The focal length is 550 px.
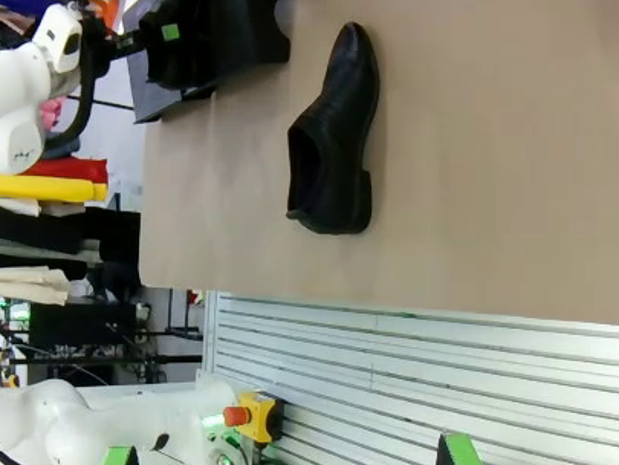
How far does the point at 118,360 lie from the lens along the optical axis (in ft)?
11.09

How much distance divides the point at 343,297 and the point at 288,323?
0.33 metres

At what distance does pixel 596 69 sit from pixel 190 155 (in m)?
0.77

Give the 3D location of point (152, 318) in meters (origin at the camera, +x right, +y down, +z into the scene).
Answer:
(-0.980, 0.529, 3.343)

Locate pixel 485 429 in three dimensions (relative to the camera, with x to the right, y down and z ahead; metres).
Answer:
(0.230, 0.247, 0.662)

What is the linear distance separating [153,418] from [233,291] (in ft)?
1.01

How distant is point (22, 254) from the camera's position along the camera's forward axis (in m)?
1.92

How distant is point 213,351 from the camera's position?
119.0 centimetres

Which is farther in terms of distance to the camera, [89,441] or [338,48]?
[89,441]

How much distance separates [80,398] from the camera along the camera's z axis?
92.0cm

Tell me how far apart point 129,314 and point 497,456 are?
10.028 ft

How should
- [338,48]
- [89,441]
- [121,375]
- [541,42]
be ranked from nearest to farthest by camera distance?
[541,42] → [338,48] → [89,441] → [121,375]

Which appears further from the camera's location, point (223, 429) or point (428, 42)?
point (223, 429)

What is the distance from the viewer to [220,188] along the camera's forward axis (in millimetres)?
951

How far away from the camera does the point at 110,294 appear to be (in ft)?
11.80

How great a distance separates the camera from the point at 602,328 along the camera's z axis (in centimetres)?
55.9

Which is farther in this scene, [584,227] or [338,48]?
[338,48]

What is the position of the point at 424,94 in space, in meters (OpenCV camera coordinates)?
(0.132, -0.161, 0.623)

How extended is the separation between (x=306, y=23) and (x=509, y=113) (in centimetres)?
39.0

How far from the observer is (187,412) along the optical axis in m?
1.02

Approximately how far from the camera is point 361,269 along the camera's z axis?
678mm

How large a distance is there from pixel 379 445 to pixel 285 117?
517 millimetres

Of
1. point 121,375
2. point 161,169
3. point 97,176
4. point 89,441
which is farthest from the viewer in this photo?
point 121,375
